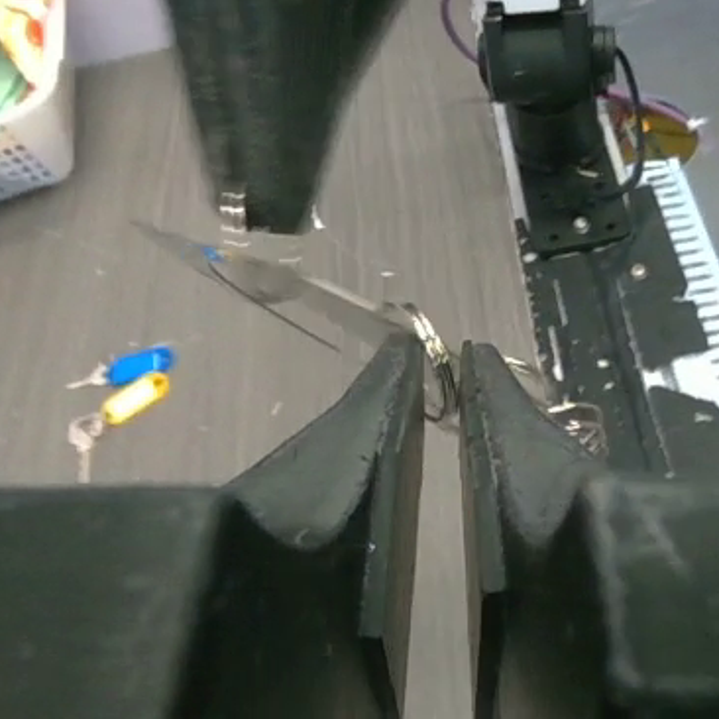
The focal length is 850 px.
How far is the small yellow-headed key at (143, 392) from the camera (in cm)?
56.7
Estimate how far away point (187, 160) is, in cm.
74.6
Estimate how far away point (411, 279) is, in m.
0.612
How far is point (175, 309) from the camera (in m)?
0.636
